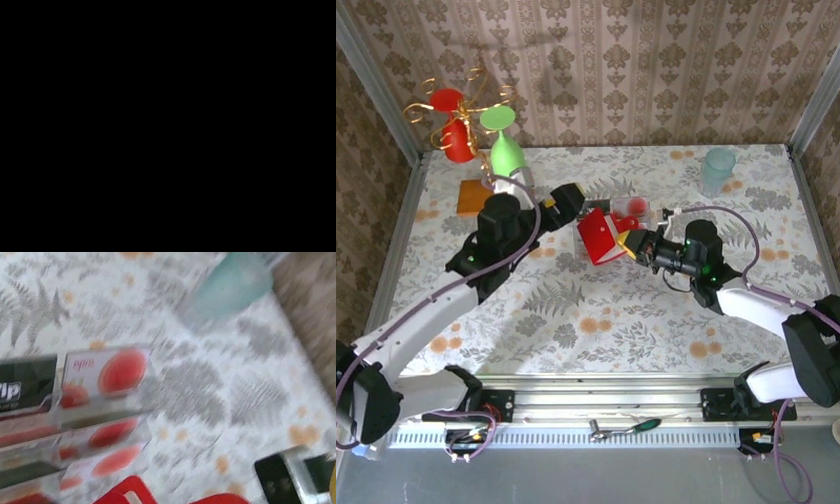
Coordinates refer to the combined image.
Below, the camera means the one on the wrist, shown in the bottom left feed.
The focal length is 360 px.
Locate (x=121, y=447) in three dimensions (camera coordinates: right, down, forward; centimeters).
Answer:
(-4.6, 6.8, 35.9)

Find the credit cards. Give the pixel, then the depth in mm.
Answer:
(0,392), 271 mm

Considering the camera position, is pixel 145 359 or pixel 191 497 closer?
pixel 145 359

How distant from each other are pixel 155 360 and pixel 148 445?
12.2 cm

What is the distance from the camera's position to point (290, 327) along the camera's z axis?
0.75 m

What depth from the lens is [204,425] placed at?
1.633ft

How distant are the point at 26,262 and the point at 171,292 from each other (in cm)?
23.5

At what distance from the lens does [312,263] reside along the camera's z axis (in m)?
0.75

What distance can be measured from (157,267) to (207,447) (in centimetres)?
30.7

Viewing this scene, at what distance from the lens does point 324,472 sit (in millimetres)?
243

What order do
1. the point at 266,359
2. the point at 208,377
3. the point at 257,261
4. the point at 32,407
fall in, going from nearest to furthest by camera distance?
the point at 32,407
the point at 257,261
the point at 208,377
the point at 266,359

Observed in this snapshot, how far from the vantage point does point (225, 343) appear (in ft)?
1.98

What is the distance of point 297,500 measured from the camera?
0.24m

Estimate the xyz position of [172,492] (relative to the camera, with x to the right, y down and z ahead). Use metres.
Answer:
(0.005, 0.130, 0.427)

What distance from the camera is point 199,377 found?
535 mm

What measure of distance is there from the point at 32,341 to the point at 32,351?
14 millimetres

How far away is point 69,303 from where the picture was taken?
0.46m

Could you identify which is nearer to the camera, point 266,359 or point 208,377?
point 208,377
